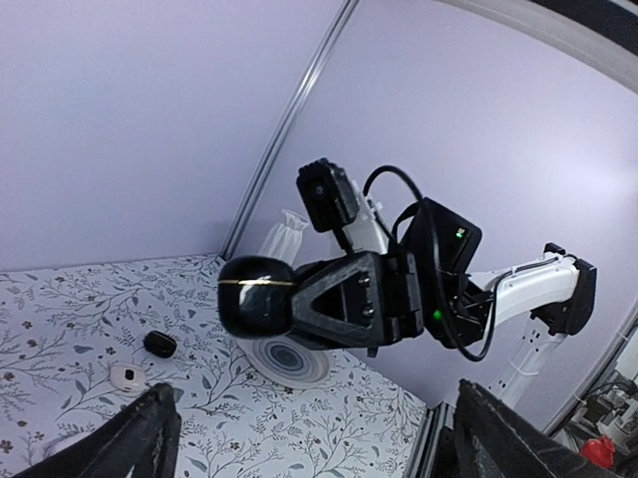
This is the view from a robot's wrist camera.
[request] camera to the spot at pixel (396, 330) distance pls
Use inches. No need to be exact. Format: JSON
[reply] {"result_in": 9}
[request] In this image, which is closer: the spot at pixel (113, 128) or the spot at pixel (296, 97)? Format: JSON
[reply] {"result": "spot at pixel (113, 128)"}
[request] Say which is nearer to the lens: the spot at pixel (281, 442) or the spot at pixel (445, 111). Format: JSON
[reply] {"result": "spot at pixel (281, 442)"}
